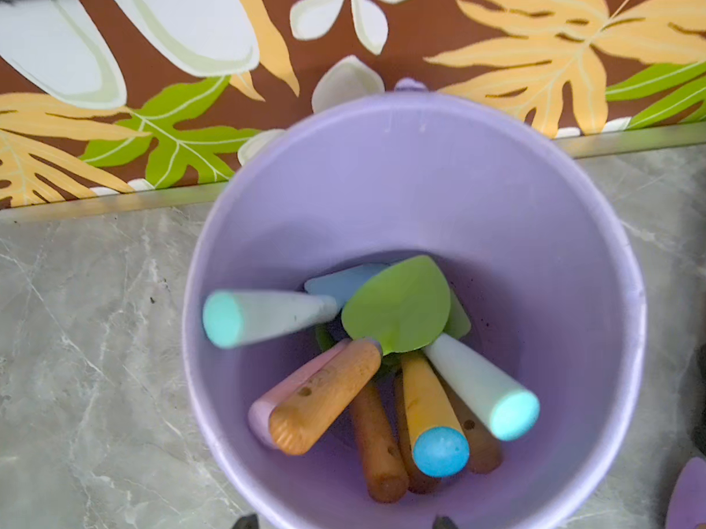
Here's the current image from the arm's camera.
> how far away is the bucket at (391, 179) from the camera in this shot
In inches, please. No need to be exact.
9
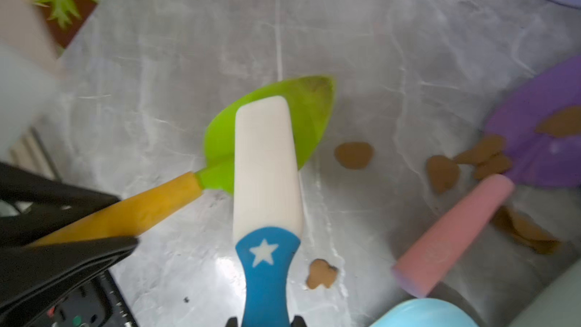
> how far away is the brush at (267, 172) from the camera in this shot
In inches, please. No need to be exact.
5
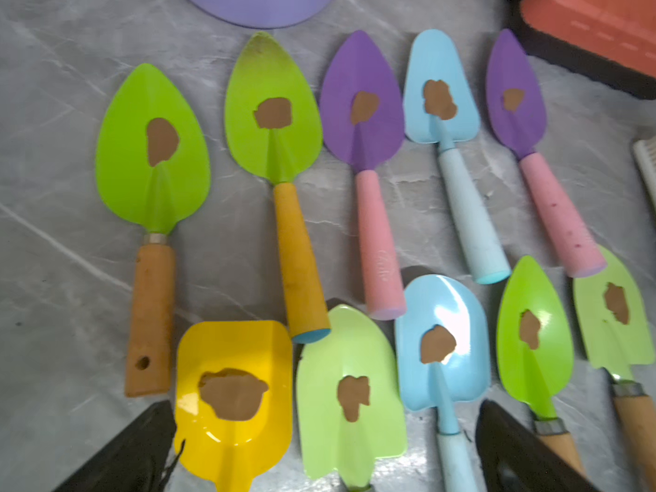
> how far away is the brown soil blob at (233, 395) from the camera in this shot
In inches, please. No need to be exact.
8
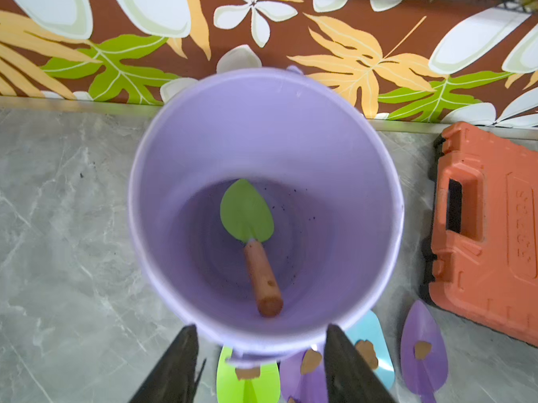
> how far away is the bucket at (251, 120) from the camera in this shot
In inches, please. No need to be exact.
10
